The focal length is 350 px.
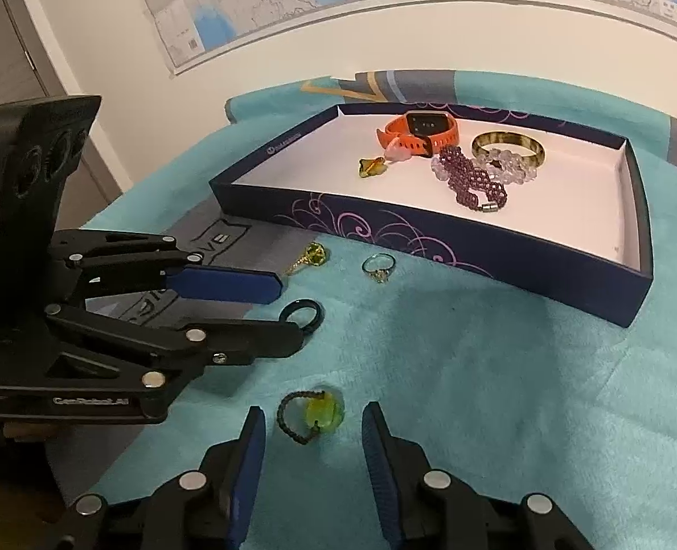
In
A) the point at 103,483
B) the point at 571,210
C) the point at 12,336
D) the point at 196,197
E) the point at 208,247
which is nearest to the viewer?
the point at 12,336

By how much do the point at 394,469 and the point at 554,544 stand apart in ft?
0.150

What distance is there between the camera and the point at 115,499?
111mm

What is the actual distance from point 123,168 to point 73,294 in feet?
4.691

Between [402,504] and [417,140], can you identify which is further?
[417,140]

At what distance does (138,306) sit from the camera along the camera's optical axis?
219 mm

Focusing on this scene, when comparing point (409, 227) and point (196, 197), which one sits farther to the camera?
point (196, 197)

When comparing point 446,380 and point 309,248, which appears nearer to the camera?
point 446,380

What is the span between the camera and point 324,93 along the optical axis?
18.60 inches

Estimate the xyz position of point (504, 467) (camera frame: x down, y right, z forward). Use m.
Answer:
(0.062, 0.059, 0.096)

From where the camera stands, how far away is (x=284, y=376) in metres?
0.148

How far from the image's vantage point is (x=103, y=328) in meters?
0.099

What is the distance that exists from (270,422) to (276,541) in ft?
0.163

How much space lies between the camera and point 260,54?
0.503m

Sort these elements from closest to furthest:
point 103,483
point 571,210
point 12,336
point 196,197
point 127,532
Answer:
point 127,532
point 12,336
point 103,483
point 571,210
point 196,197

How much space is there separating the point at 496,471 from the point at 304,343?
0.101 metres

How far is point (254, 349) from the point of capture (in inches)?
5.43

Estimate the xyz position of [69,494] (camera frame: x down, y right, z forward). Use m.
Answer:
(0.109, -0.141, 0.114)

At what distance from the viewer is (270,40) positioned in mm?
473

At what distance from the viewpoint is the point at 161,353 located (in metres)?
0.103

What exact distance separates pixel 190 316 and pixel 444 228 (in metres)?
0.151

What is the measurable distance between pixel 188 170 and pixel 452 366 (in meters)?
0.427

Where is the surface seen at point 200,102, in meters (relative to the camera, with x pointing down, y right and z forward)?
(-0.402, -0.297, 0.676)
